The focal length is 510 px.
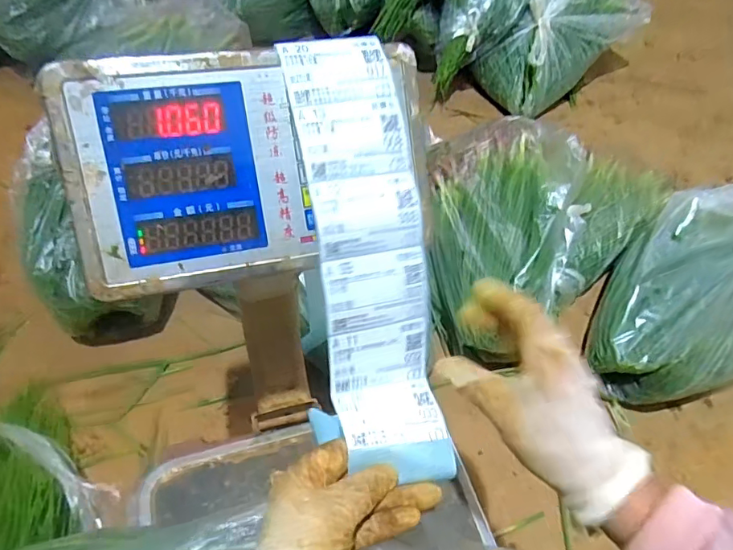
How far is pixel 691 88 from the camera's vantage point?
1349 millimetres

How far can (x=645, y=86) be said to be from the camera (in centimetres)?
135.0

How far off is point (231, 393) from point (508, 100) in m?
0.923

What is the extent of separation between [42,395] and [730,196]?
1.071 meters

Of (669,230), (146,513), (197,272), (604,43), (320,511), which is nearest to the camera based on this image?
(320,511)

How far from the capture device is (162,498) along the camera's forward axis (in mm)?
453

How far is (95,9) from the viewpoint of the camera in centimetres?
111.3

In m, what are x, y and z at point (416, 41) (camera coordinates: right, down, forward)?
(0.124, -0.576, 1.250)

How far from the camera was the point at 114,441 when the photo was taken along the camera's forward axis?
70.0 centimetres

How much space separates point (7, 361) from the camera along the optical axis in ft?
2.576

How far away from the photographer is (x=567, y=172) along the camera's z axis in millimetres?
775

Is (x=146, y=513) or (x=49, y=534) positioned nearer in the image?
(x=146, y=513)

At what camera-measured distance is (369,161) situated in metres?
0.331

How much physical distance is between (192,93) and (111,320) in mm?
513

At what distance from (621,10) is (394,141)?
124.4 cm

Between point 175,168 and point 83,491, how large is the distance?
1.639ft

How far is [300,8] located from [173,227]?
1.155m

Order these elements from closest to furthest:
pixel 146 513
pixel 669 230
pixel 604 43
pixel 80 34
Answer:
pixel 146 513 < pixel 669 230 < pixel 80 34 < pixel 604 43

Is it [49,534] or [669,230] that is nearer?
[49,534]

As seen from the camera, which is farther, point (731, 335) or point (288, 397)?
point (731, 335)

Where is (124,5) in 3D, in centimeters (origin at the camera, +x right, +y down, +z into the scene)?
(-55.2, -61.6, 115.8)

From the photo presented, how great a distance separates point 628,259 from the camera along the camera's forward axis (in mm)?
861

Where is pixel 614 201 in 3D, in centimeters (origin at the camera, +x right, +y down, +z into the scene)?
(45.7, -13.6, 93.3)
